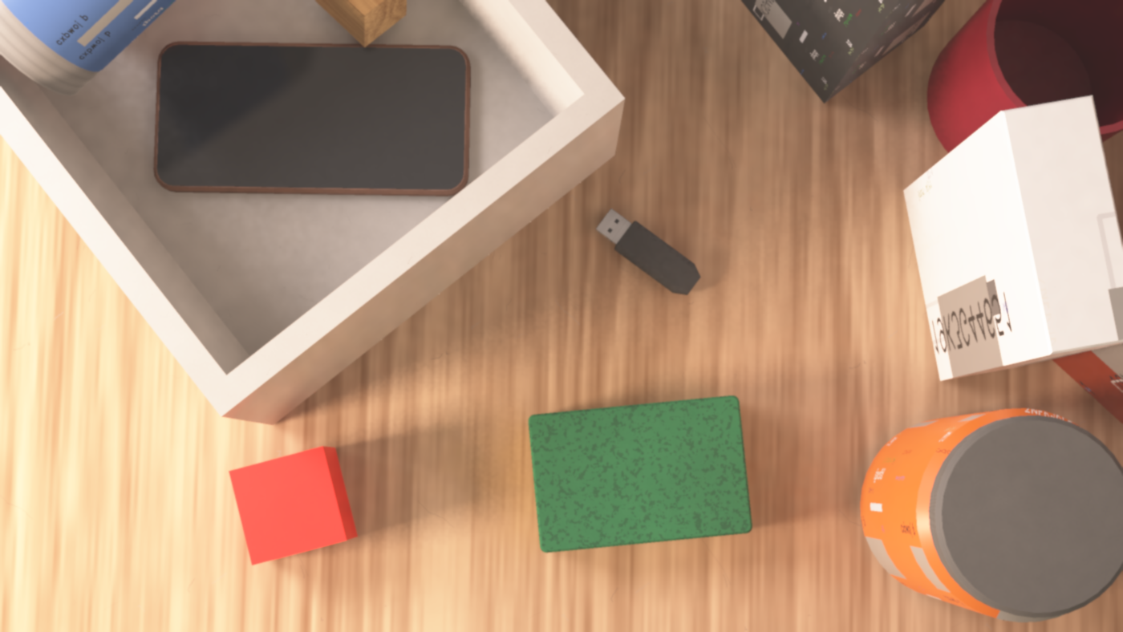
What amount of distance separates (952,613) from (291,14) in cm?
40.8

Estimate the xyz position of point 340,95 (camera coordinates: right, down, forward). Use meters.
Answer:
(-0.101, -0.101, 0.779)

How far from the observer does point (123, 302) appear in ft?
2.564

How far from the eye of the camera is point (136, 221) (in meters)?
0.755

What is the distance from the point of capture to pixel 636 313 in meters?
0.781

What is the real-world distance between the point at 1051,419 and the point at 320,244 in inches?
13.22

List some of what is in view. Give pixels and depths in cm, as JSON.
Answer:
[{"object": "plug", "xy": [650, 253], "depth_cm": 77.4}, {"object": "block", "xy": [293, 504], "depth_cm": 73.2}]

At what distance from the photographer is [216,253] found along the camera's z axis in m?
0.781

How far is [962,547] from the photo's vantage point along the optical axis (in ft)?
2.056

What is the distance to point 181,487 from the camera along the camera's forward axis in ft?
2.539

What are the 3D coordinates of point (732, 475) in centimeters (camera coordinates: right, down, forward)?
(7.4, 6.9, 73.9)

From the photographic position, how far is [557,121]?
0.668 m

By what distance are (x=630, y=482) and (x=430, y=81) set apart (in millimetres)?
205

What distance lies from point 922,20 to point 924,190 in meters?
0.077

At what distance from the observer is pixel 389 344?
780 millimetres

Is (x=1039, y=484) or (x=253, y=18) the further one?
(x=253, y=18)

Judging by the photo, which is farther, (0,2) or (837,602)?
(837,602)

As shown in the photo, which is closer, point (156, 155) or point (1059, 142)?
point (1059, 142)
